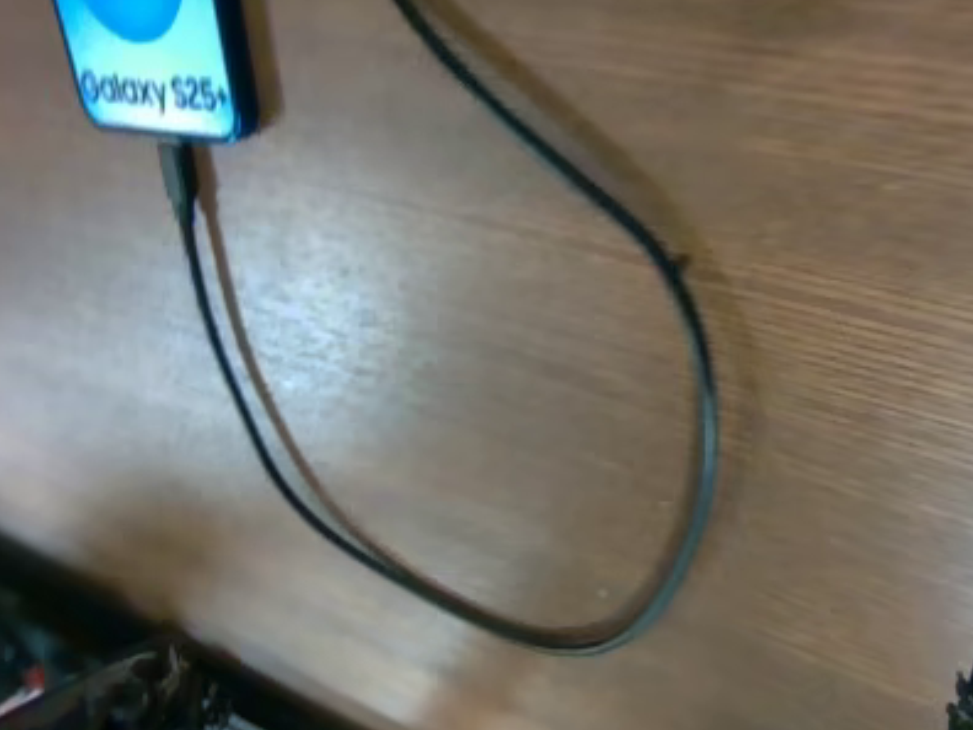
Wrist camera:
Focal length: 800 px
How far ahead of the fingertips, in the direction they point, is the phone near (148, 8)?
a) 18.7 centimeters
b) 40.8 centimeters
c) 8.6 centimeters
a)
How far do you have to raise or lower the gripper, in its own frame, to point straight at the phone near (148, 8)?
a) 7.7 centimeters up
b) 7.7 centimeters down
a)
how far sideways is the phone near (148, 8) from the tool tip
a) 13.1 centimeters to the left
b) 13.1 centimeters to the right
a)
